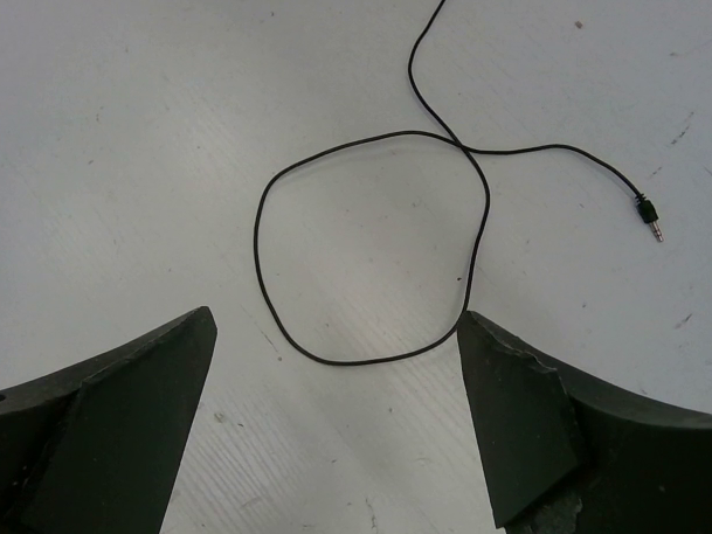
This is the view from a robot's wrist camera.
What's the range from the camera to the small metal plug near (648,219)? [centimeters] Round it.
30 cm
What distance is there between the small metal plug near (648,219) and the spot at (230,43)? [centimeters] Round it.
31 cm
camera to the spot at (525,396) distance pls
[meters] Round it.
0.10 m
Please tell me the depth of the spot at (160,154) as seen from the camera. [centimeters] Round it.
31 cm
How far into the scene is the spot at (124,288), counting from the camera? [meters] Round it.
0.28 m
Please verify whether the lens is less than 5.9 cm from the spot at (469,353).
No
